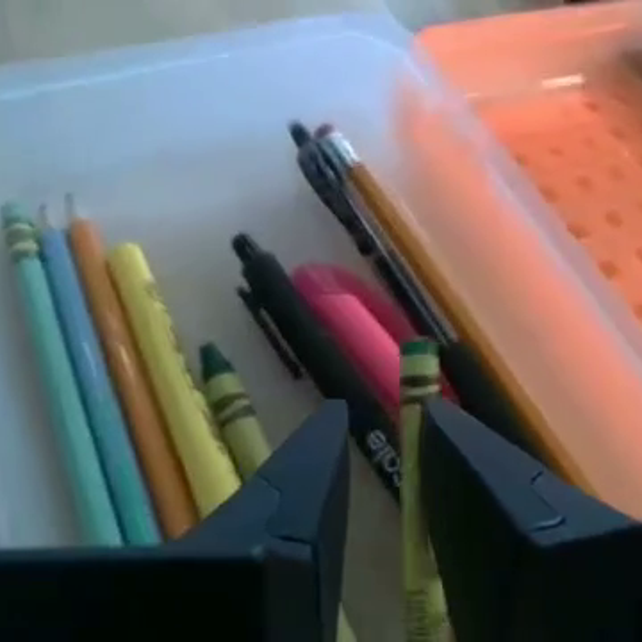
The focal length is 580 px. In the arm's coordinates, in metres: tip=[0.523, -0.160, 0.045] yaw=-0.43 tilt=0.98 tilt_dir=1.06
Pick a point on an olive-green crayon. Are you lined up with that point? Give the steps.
Olive-green crayon: pixel (416, 402)
Where the gripper would land, going straight down: (352, 486)
Error right in the image ≈ 0.004 m
Error up in the image ≈ 0.001 m
Image right, in the arm's axes = (cos(yaw), sin(yaw)) = (cos(-0.43), sin(-0.43)) = (0.909, -0.417)
Image up, in the arm's axes = (-sin(yaw), cos(yaw)) = (0.417, 0.909)
Move = error right × image right + error up × image up = 0.004 × (0.909, -0.417) + 0.001 × (0.417, 0.909) = (0.004, -0.001) m
Goal = tip + move = (0.523, -0.160) + (0.004, -0.001) = (0.527, -0.161) m
Distance to move = √(0.004² + (-0.001)²) = 0.004 m
Lined up (within 0.02 m)? 0.004 < 0.02, so yes
